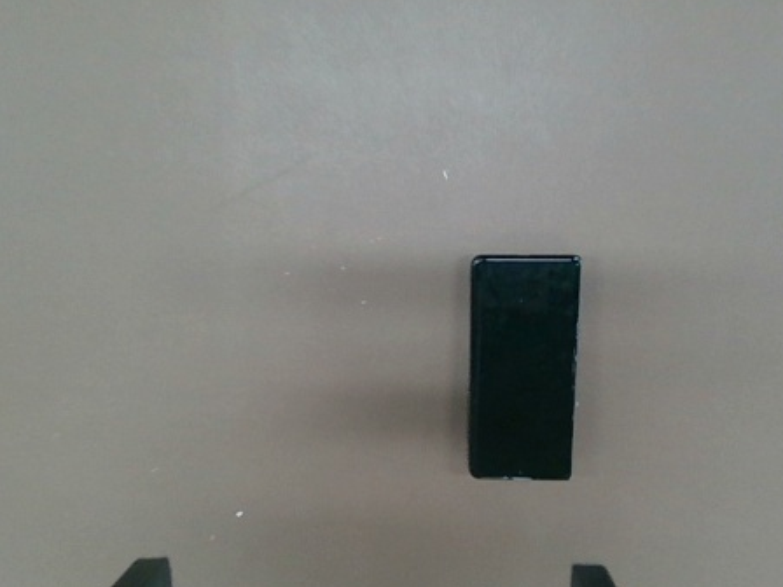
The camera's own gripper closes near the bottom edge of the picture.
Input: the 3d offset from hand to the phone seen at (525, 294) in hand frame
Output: right by 8.1 centimetres, up by 5.2 centimetres and forward by 28.7 centimetres
